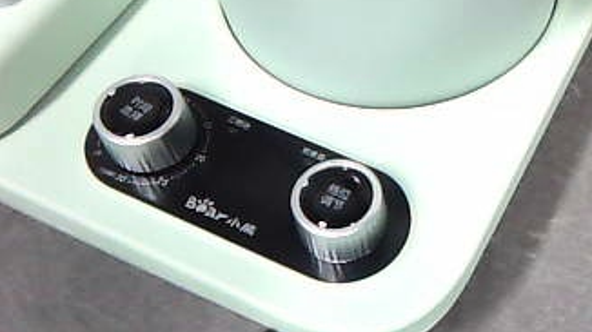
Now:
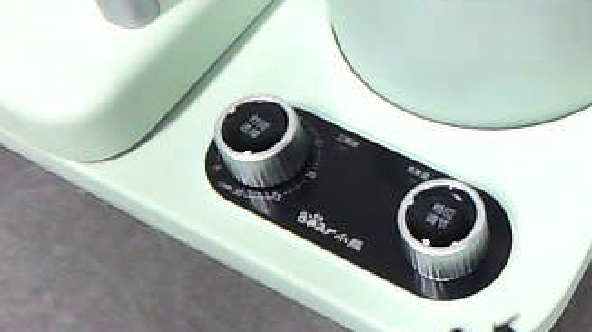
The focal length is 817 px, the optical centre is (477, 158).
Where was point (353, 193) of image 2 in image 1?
[244, 176]
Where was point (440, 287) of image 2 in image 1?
[338, 269]
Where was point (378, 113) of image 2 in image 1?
[270, 93]
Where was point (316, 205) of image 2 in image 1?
[206, 190]
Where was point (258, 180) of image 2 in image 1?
[143, 165]
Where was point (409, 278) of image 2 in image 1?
[305, 262]
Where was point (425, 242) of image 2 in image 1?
[321, 224]
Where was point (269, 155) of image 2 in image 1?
[153, 138]
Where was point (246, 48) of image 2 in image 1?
[128, 27]
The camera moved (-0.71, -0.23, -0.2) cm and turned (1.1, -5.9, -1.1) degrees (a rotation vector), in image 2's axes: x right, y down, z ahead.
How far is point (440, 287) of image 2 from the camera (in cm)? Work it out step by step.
In image 1: (338, 269)
Lens distortion: small
Corrected for the turn = (338, 269) rotated by (-1.1, 5.9, 1.1) degrees = (421, 282)
Disparity in x = 421 - 440 = -19 px
Pixels from centre = 421 - 477 = -56 px
Depth = (focal length * move right - pixels from centre * move ahead) / disparity = (817 * (-0.71) - (-56) * (-0.2)) / (-19) = (-580.07 - 11.2) / (-19) = -591.27 / (-19) = 31.1 cm
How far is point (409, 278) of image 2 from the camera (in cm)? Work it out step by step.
In image 1: (305, 262)
Lens distortion: small
Corrected for the turn = (305, 262) rotated by (-1.1, 5.9, 1.1) degrees = (389, 274)
Disparity in x = 389 - 409 = -20 px
Pixels from centre = 389 - 477 = -88 px
Depth = (focal length * move right - pixels from centre * move ahead) / disparity = (817 * (-0.71) - (-88) * (-0.2)) / (-20) = (-580.07 - 17.6) / (-20) = -597.67 / (-20) = 29.9 cm
